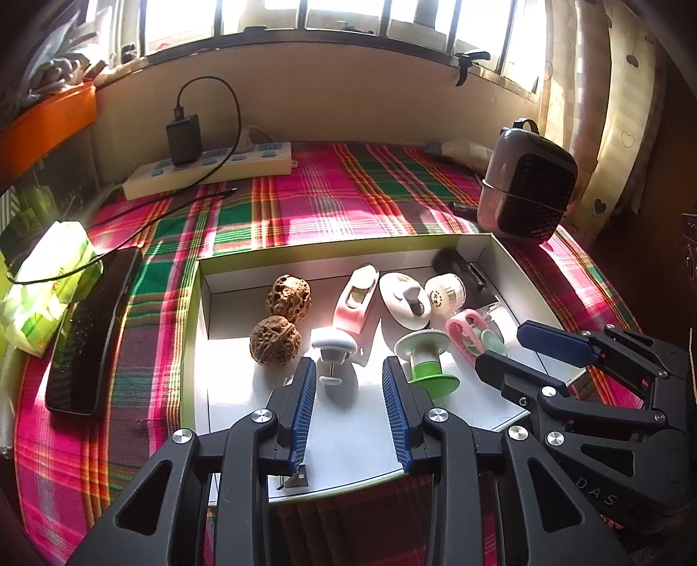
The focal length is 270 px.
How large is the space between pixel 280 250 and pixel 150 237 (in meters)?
0.17

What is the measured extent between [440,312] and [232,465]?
0.538 ft

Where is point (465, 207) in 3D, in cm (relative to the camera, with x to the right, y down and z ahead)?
(14.6, -11.0, 29.9)

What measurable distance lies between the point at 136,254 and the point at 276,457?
0.743 ft

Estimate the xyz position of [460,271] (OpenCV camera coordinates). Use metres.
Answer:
(0.087, -0.019, 0.196)

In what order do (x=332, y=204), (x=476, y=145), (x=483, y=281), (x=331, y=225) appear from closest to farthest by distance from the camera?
(x=483, y=281), (x=331, y=225), (x=332, y=204), (x=476, y=145)

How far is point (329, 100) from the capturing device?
0.37 m

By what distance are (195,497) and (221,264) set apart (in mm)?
146

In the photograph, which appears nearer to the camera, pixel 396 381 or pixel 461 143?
pixel 396 381

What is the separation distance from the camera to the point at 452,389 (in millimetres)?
134

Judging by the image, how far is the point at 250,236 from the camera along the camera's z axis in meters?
0.23

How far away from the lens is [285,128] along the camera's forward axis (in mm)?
393

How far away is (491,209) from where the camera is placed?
0.826ft

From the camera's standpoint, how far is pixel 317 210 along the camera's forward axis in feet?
0.88

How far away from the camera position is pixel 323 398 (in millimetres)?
144

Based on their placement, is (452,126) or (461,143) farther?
(452,126)

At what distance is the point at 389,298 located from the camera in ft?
0.56

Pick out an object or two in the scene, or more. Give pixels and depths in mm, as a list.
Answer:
- plaid-covered desk [348,195]: 298 mm
- shallow white box [483,256]: 228 mm
- small grey-white knob [334,346]: 142 mm
